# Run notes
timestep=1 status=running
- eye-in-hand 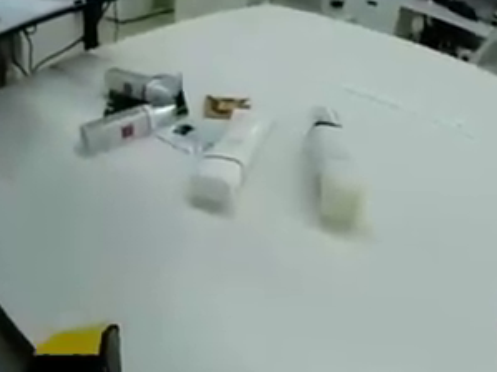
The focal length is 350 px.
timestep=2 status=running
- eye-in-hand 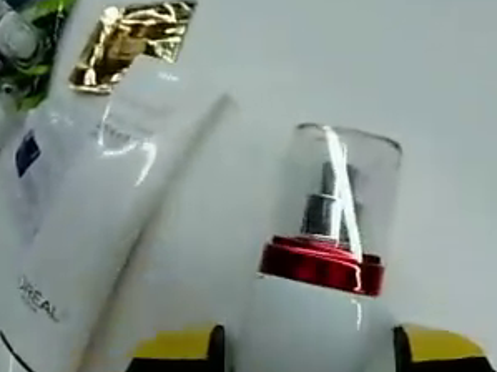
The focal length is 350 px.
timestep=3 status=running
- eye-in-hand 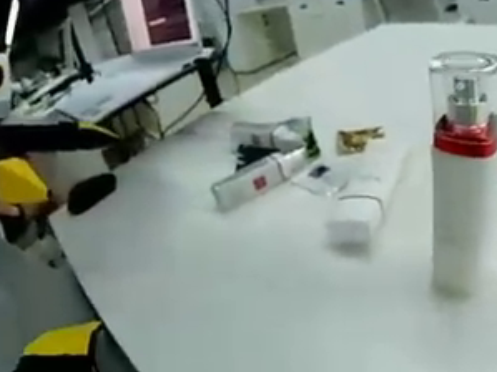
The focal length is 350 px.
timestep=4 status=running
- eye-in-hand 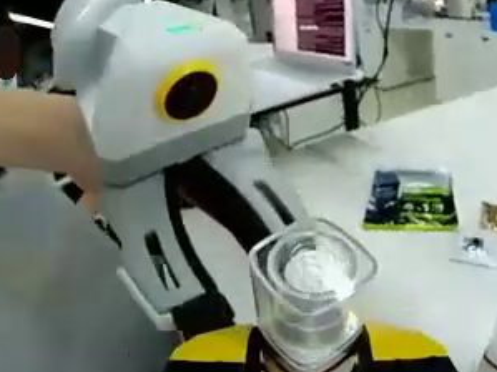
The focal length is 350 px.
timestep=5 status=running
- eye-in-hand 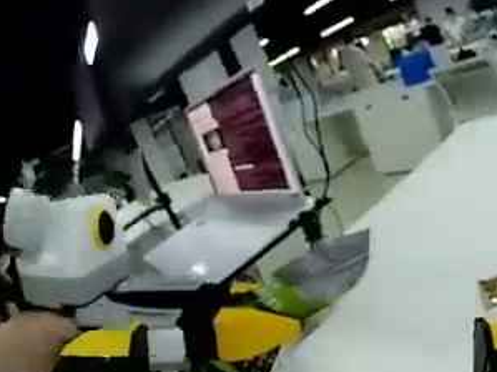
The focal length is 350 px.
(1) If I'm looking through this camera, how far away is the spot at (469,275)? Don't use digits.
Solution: three hundred ninety-seven millimetres
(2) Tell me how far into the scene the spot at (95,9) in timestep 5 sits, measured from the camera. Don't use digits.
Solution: eight hundred thirty-five millimetres
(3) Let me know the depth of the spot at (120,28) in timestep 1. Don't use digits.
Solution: three thousand two hundred sixty-five millimetres
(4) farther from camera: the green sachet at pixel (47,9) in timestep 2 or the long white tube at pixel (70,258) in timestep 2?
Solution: the green sachet
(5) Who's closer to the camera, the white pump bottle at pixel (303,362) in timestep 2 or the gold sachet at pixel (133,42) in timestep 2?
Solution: the white pump bottle
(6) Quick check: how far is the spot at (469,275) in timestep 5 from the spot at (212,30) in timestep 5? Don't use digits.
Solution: five hundred six millimetres
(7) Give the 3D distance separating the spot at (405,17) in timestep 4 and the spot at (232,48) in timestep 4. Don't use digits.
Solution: four thousand two hundred twenty-nine millimetres
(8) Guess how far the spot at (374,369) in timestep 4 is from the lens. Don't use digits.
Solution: seventy-six millimetres
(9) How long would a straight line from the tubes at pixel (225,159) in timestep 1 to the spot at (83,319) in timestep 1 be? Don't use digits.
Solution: one hundred ninety-five millimetres
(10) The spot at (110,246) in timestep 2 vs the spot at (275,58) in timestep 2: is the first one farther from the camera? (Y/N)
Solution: N
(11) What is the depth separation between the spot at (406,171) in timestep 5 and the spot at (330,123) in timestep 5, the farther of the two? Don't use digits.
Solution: one thousand eighty-nine millimetres
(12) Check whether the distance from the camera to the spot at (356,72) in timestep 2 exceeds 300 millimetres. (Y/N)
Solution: N
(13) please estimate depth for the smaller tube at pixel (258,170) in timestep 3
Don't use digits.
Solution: four hundred eight millimetres
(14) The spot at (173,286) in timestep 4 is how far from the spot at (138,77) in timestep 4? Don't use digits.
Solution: eighty-one millimetres
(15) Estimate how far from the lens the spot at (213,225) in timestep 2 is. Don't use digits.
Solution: one hundred forty-five millimetres
